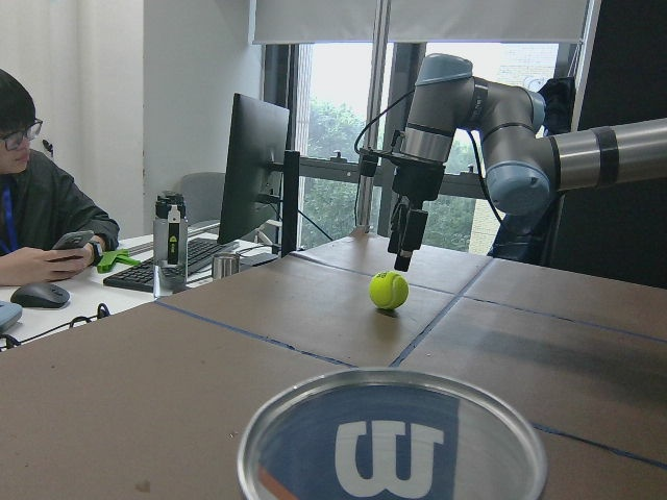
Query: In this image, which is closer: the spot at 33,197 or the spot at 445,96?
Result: the spot at 445,96
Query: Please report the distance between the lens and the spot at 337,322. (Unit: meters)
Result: 0.756 m
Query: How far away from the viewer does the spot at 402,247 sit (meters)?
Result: 0.715 m
